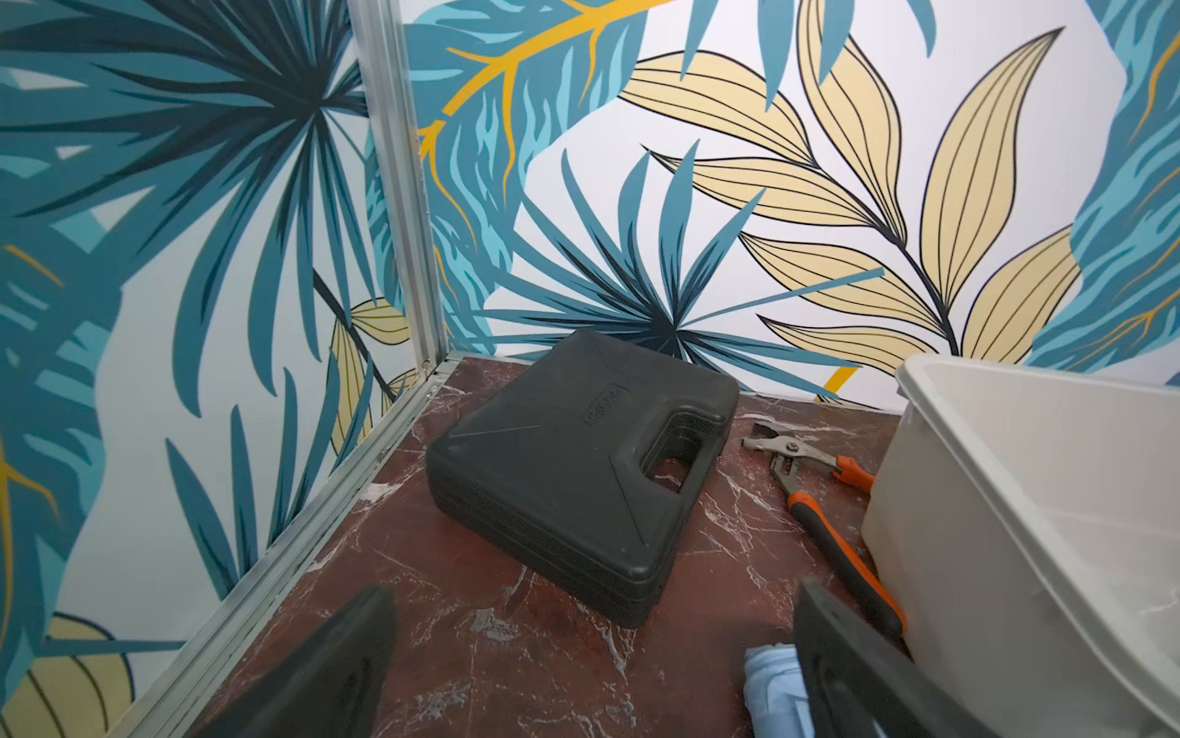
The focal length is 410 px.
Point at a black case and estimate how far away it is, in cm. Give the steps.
Pixel: (538, 470)
Edges: (469, 415), (692, 507)
Apparent span = sqrt((692 - 469)**2 + (507 - 415)**2) = 241 px
True span ~ 18.1 cm
Depth = focal length * true span / apparent span = 410 * 18.1 / 241 = 30.8 cm
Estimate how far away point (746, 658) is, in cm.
24.4
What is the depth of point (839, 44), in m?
0.36
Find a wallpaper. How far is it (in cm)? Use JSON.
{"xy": [206, 360], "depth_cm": 28.7}
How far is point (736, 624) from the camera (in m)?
0.28
